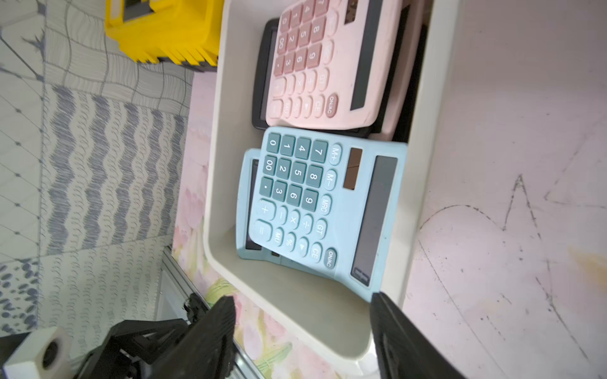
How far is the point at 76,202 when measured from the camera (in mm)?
497

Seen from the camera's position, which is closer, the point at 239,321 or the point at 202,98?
the point at 239,321

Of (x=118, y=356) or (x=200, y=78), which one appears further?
(x=200, y=78)

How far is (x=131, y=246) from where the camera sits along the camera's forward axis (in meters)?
0.616

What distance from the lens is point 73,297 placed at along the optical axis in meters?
0.546

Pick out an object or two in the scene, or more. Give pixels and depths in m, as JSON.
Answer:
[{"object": "blue calculator", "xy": [324, 210], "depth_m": 0.192}]

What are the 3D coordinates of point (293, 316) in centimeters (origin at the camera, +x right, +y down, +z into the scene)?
(-0.6, 10.0, 17.4)

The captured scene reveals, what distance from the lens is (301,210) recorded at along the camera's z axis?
204 millimetres

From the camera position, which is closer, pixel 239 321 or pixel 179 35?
pixel 179 35

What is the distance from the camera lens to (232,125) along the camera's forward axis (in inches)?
9.68

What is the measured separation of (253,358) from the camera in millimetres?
425

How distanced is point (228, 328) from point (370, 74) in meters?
0.160

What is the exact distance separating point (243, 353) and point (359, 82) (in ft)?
1.691

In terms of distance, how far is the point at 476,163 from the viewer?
21.0 cm

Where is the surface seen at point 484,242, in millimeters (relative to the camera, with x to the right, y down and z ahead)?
(180, 52, 207)

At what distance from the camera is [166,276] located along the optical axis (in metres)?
0.673

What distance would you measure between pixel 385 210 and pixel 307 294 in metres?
0.105

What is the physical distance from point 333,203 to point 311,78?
0.357 ft
